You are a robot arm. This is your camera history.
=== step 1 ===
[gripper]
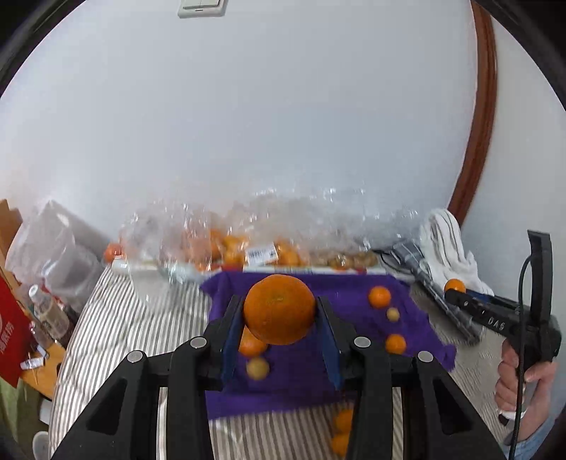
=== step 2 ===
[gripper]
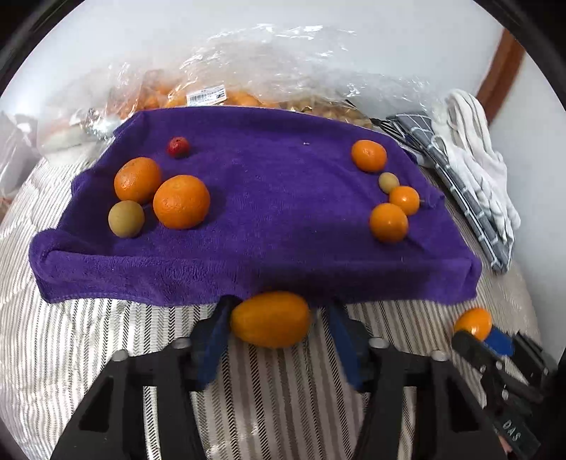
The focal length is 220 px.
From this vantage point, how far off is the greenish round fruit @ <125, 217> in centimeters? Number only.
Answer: 11.6
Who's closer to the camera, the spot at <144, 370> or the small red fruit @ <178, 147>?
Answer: spot at <144, 370>
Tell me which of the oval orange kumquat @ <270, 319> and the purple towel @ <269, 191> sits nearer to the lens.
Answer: oval orange kumquat
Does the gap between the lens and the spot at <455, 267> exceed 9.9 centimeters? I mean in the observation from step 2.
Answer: yes
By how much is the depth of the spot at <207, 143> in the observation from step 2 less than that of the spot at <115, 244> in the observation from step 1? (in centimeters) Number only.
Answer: 12.4
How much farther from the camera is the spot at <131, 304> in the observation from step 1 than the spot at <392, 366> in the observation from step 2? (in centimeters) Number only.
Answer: 21.5
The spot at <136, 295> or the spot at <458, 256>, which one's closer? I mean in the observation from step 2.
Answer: spot at <136, 295>
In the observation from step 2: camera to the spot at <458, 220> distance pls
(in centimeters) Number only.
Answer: 23.7
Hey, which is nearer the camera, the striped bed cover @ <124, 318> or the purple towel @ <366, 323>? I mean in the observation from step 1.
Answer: striped bed cover
